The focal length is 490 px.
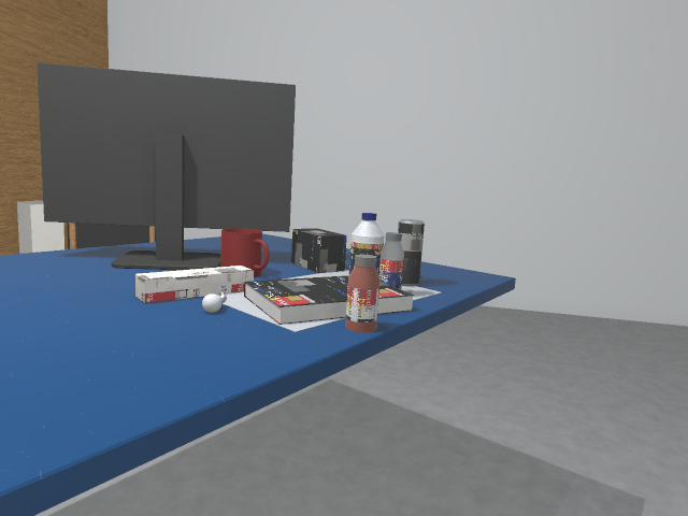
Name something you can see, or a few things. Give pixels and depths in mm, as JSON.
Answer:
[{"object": "bottle", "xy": [391, 260], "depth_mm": 895}, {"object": "can", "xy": [412, 249], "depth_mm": 989}, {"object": "monitor", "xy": [165, 155], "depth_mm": 1035}]

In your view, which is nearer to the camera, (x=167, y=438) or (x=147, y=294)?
(x=167, y=438)

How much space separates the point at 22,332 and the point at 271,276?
0.480 m

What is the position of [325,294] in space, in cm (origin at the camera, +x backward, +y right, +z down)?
(-79.4, -3.1, 5.8)

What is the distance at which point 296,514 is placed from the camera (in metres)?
1.463

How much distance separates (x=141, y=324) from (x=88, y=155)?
1.780ft

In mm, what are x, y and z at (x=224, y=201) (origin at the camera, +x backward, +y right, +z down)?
(-1095, -268, -126)

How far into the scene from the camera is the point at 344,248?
110.9 cm

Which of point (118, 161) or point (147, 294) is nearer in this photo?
point (147, 294)

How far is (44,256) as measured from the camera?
1085mm

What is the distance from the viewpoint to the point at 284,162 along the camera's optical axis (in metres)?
1.098

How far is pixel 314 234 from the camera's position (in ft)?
3.565

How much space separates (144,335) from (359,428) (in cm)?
150.3

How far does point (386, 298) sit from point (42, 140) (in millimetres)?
797

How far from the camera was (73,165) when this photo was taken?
1.038m

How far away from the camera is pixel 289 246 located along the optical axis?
1.429 metres

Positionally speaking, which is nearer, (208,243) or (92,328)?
(92,328)

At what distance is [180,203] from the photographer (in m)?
1.057
